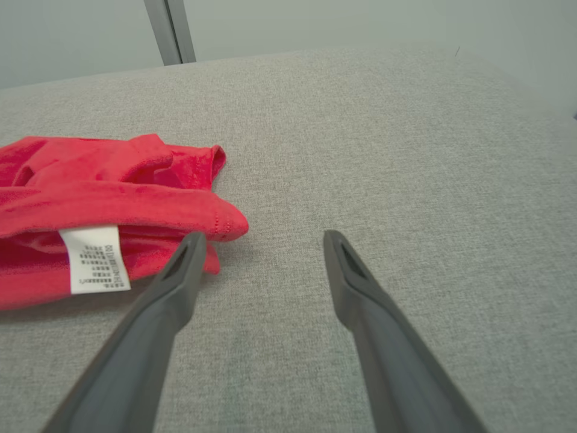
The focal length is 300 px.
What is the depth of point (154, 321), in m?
0.073
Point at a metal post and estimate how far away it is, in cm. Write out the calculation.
Pixel: (168, 30)
Endpoints: (154, 34), (188, 26)
Span in the image = √((188 - 154)² + (34 - 26)²) = 35 px
True span ≈ 7.4 cm
Distance from the camera = focal length · true span / span in the image = 300 · 7.4 / 35 = 63.4 cm
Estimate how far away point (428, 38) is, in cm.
62.5
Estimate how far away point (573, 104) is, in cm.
73.4
